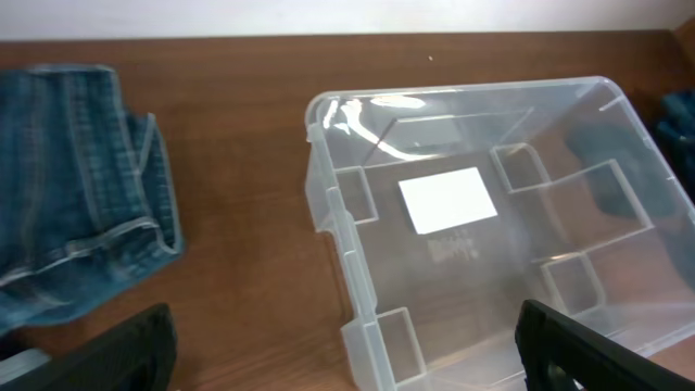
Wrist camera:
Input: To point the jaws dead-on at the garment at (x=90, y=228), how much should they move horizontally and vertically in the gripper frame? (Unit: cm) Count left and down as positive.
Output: [+20.5, +7.4]
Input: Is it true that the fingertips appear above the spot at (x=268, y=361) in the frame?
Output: yes
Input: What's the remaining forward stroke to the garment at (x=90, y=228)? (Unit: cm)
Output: 16.8
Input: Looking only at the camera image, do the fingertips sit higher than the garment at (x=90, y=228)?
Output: no
